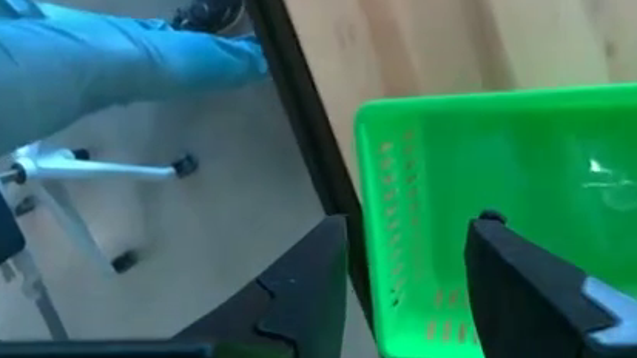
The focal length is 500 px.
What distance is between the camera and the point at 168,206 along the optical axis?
1.387m

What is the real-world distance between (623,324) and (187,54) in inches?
33.22

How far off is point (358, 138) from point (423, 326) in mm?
96

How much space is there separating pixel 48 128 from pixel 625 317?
26.45 inches

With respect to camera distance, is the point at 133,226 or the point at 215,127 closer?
the point at 215,127

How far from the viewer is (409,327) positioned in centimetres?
22.9

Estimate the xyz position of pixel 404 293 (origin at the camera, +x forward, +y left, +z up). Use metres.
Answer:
(0.237, -0.041, -0.054)

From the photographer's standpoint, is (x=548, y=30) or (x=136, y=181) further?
(x=136, y=181)

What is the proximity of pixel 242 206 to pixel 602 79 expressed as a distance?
113.4cm

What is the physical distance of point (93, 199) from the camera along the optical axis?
148.5 centimetres

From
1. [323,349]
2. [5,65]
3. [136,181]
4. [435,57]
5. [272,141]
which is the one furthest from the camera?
[136,181]

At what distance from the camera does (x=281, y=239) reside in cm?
127.5

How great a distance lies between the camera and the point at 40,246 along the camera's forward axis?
161.6 cm

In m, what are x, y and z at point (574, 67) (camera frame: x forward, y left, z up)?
(0.211, -0.115, 0.050)

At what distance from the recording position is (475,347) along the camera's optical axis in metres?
0.213

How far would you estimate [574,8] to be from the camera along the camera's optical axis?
0.206 metres

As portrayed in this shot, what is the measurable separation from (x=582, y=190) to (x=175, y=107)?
1188 millimetres

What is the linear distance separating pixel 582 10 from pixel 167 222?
132.3 centimetres

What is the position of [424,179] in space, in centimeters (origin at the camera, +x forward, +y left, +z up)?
(24.9, -5.4, 0.0)

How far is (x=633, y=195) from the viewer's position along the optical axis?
21.2 cm

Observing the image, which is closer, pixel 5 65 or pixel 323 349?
pixel 323 349

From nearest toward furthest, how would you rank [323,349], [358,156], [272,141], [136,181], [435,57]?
[323,349] → [358,156] → [435,57] → [272,141] → [136,181]

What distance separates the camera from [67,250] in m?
1.578
